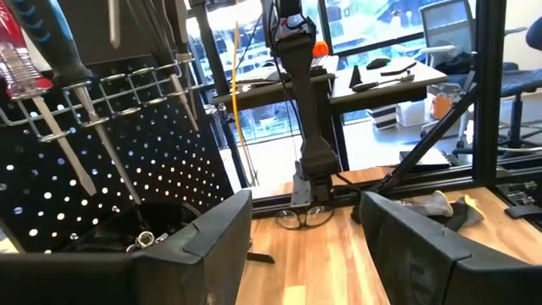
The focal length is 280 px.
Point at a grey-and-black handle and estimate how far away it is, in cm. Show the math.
Pixel: (38, 13)
Edges: (35, 47), (68, 26)
Span in pixels = √((68 − 35)² + (47 − 26)²) = 39 px
True span ≈ 3.1 cm
Depth = focal length × true span / span in pixels = 280 × 3.1 / 39 = 22.3 cm
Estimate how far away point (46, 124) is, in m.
0.265
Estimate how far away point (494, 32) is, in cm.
48.0
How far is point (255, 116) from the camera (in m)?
3.483
